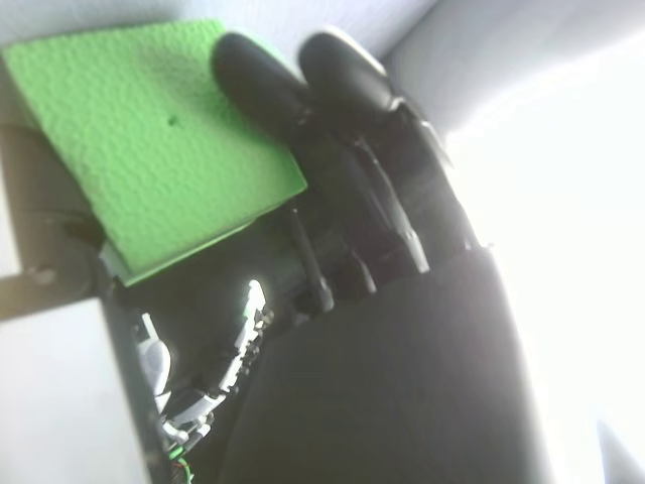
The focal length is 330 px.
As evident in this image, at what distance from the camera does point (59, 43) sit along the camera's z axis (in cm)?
9.0

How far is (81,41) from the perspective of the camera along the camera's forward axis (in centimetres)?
9.3

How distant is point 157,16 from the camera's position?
0.11m
